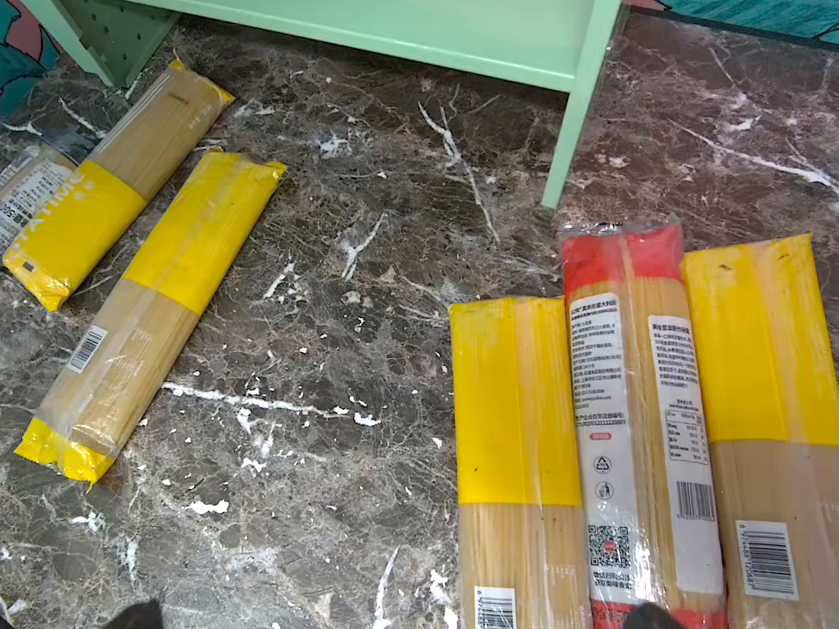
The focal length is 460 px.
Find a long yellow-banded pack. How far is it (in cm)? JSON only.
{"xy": [76, 227], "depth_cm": 43.1}
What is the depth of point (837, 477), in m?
0.274
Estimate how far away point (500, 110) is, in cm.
44.2
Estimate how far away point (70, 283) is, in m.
0.428
